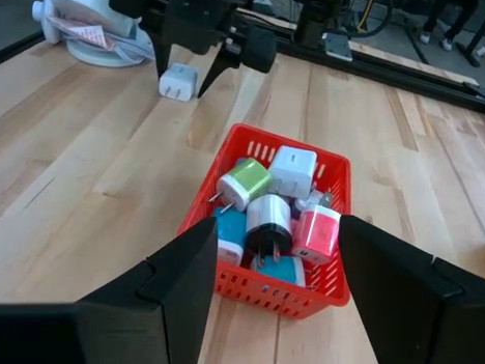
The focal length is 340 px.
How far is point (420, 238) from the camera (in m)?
0.344
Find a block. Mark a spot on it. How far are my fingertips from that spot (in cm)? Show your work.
Where the fingertips would meet: at (287, 233), depth ≈ 10.9 cm
Block: at (178, 83), depth ≈ 41.2 cm
Ahead = object depth − fingertip depth = 41.2 − 10.9 = 30.3 cm
Right of the fingertips ≈ -10.3 cm
Down from the fingertips ≈ -13.1 cm
Distance = √(ahead² + right² + down²) = √(30.3² + (-10.3)² + (-13.1)²) = 34.6 cm
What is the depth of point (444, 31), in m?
3.613
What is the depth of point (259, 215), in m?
0.244
